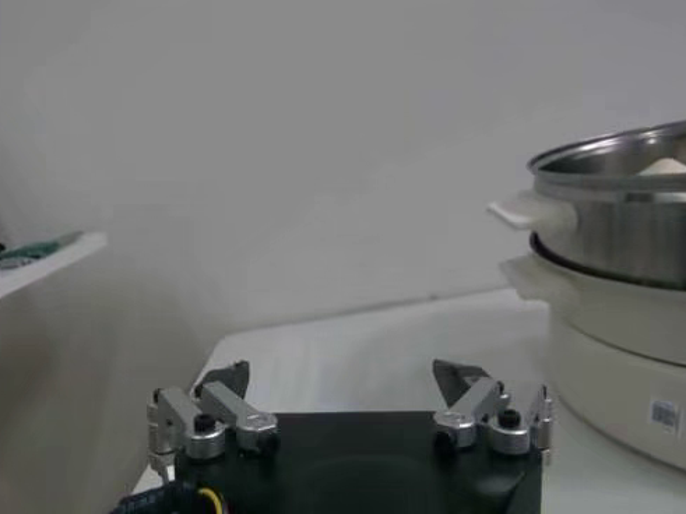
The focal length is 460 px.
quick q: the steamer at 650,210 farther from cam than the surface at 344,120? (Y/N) N
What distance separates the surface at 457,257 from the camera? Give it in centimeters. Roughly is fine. 71 centimeters
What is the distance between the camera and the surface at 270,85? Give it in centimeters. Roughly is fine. 65 centimeters
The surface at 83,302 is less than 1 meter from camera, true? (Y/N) Y
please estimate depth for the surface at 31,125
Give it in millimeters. 674 millimeters
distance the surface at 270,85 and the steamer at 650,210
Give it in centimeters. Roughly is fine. 51 centimeters
